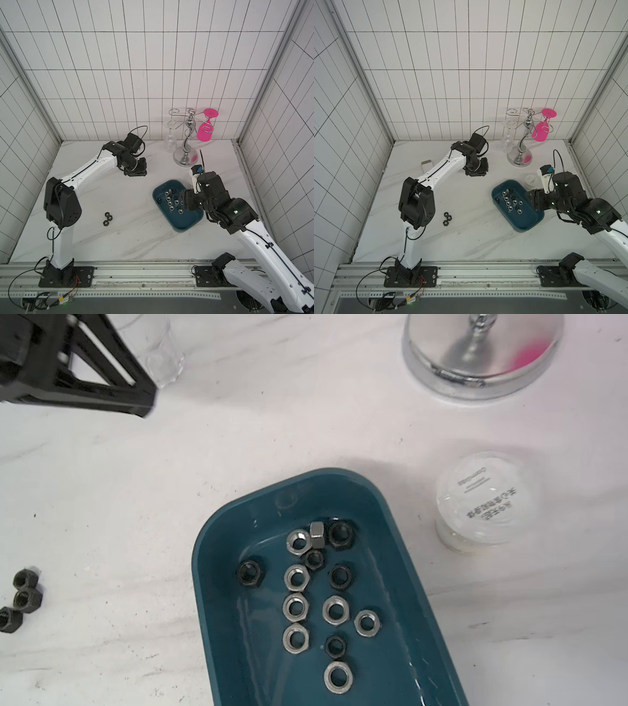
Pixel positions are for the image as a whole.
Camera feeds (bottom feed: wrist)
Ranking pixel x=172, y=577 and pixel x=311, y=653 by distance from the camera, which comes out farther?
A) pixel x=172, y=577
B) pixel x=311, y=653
A) pixel x=172, y=577
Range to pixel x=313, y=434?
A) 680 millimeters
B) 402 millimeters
B) 402 millimeters
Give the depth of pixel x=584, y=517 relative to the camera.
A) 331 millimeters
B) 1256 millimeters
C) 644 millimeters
A) 331 millimeters
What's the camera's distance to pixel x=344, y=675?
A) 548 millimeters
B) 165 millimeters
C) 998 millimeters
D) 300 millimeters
D) 300 millimeters
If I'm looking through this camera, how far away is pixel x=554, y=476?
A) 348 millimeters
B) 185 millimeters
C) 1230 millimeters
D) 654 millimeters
A) 348 millimeters
